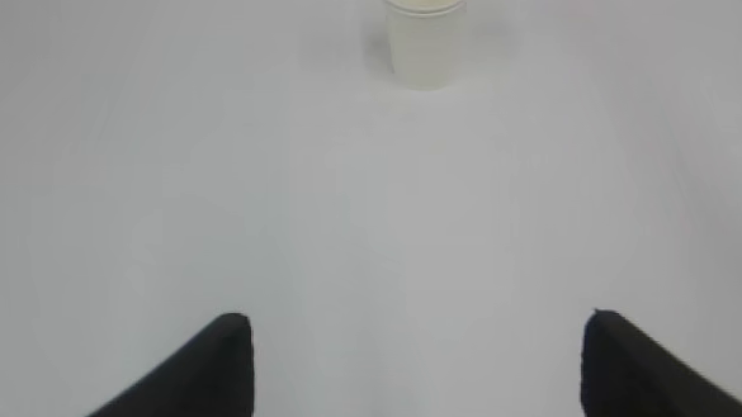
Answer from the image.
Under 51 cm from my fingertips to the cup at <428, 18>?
yes

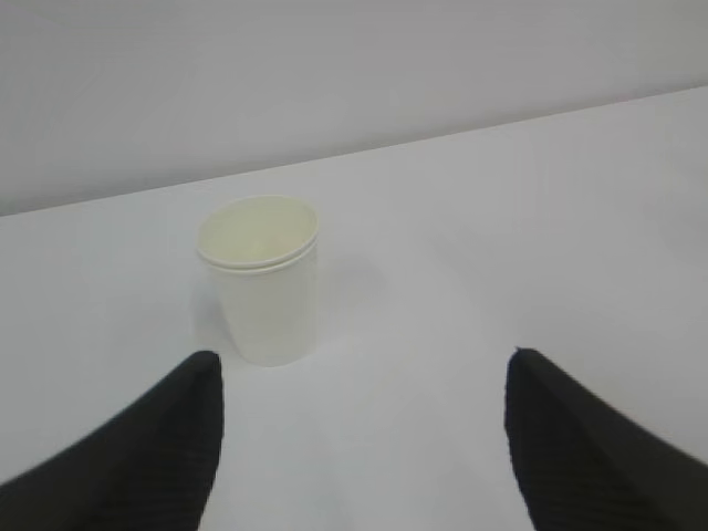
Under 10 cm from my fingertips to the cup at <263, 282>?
no

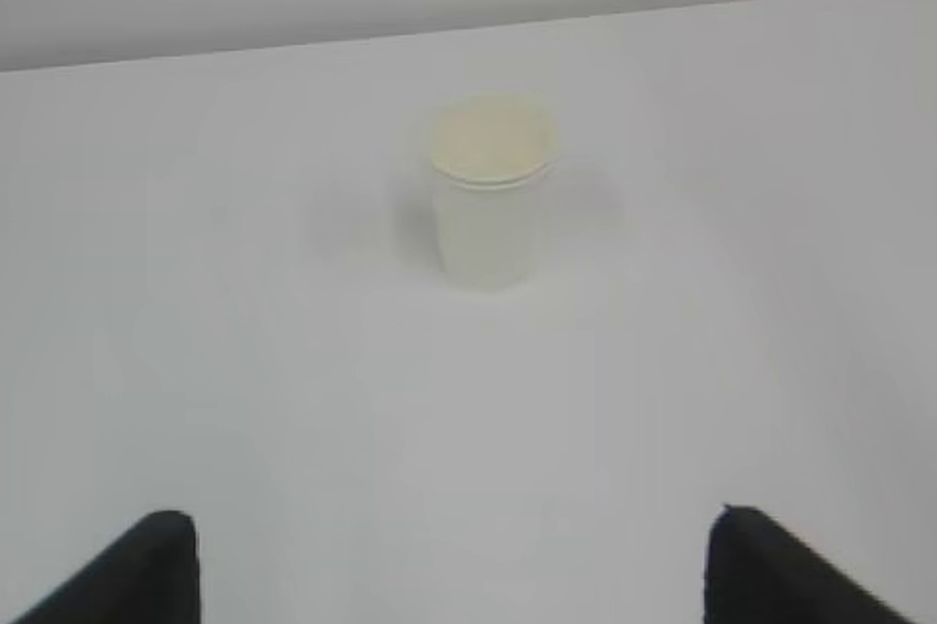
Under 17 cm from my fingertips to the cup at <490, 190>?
no

